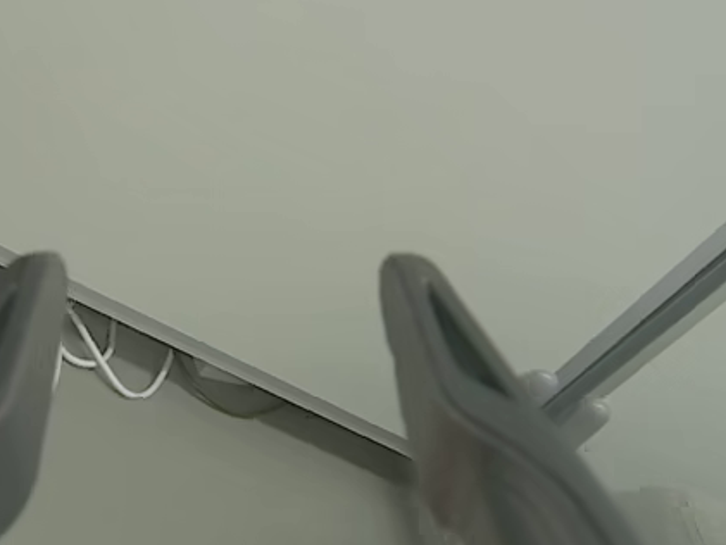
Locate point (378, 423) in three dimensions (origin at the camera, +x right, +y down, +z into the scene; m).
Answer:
(0.015, 0.165, 0.958)

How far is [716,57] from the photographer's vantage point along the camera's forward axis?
742 mm

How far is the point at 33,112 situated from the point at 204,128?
0.148 metres

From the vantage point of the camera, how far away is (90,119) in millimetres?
701

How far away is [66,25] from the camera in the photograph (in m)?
0.648

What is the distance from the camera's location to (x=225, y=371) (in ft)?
3.161

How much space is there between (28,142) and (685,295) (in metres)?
0.662

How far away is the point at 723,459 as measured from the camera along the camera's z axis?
1.056 m

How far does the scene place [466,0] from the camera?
683mm

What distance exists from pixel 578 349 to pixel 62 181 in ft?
1.815

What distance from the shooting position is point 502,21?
697 mm

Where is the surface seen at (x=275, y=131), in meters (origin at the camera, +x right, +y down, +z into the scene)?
(-0.077, -0.124, 0.730)

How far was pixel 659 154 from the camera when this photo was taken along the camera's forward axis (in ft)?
2.601

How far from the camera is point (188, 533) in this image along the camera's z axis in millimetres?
784

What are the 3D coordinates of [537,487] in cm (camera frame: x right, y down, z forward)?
(1.4, 1.8, 7.4)

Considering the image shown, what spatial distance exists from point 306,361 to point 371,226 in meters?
0.178
